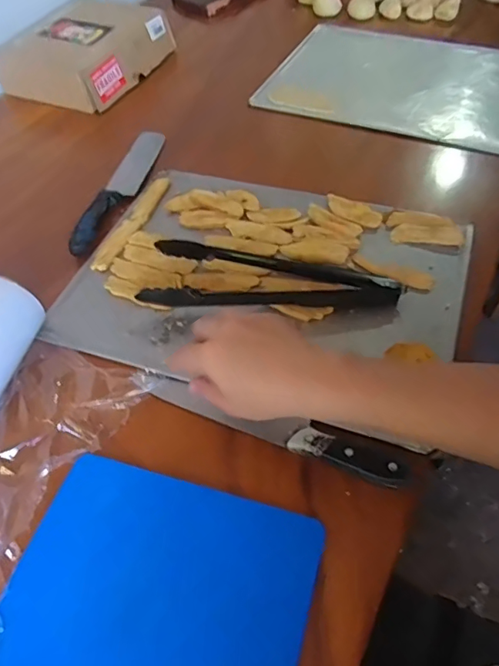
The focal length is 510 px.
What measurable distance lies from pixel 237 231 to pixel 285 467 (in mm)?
328

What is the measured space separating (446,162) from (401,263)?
0.763 ft

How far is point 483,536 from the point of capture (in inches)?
43.87

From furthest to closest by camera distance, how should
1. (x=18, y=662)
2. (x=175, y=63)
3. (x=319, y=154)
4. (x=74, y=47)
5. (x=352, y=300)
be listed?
(x=175, y=63), (x=74, y=47), (x=319, y=154), (x=352, y=300), (x=18, y=662)

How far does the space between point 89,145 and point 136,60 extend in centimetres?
18.8

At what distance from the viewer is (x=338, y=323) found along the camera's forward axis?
22.20 inches

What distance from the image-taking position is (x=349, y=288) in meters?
0.57

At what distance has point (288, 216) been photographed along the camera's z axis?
0.67 m

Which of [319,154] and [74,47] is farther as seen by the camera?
[74,47]

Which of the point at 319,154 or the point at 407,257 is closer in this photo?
the point at 407,257

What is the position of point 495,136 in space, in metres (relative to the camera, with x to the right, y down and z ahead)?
(0.396, -0.317, 0.814)

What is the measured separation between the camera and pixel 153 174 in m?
0.75

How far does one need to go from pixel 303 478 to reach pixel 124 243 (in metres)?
0.38

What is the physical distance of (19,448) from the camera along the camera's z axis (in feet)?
1.54

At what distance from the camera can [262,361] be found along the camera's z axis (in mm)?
384

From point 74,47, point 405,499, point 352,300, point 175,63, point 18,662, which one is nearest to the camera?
point 18,662

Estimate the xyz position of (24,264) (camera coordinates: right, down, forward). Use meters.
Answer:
(-0.403, -0.122, 0.905)

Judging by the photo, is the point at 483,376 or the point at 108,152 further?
the point at 108,152

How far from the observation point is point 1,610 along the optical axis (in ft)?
1.29

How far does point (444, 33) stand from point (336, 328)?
0.84 m

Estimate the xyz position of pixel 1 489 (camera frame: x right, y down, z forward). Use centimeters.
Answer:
(-21.8, 13.7, 44.4)

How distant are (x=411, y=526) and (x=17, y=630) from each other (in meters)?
0.94

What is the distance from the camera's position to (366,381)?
1.219 ft
